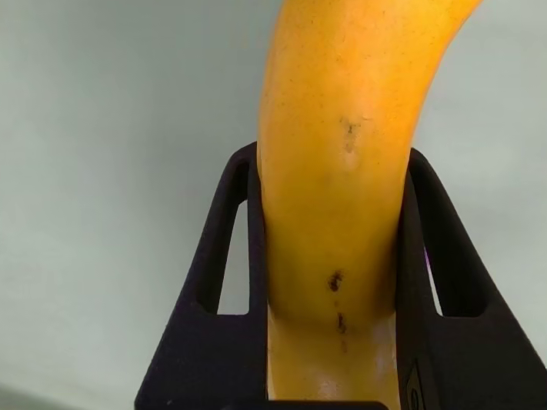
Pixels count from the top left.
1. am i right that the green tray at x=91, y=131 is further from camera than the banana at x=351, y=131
Yes
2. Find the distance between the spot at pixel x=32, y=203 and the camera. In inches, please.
About 9.3 in
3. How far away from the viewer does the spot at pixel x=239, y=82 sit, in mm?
About 217 mm
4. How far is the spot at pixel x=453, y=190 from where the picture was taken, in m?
About 0.208 m
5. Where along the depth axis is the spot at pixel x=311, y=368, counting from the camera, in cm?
About 10.4 cm
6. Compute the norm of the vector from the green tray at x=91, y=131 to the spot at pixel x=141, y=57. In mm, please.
About 41 mm
